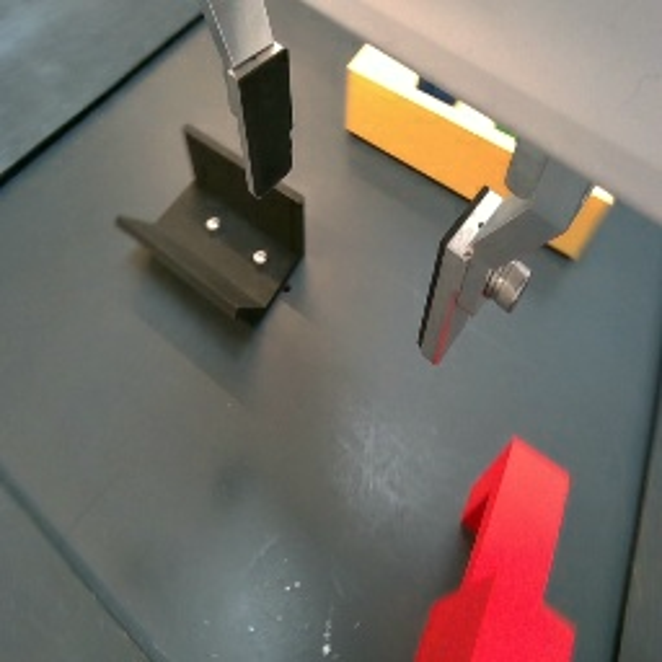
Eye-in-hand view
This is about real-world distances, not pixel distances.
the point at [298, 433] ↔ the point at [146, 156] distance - 26 cm
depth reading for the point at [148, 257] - 34 cm
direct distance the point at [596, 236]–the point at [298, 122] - 29 cm
